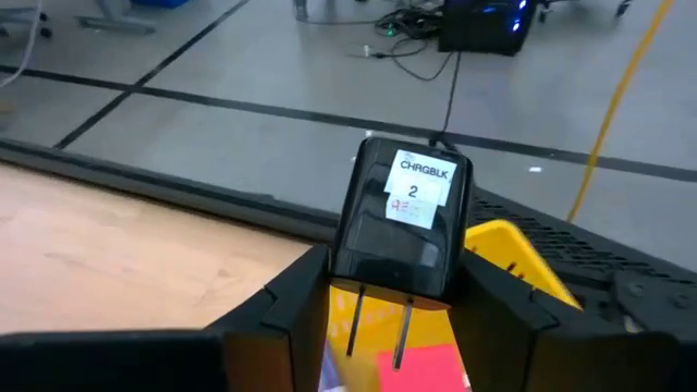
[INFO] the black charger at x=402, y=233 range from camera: 3.4 in
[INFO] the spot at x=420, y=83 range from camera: 76.2 in
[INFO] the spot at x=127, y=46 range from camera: 98.1 in
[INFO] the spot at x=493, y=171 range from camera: 58.1 in
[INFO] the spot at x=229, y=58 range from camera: 89.8 in
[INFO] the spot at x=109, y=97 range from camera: 81.8 in
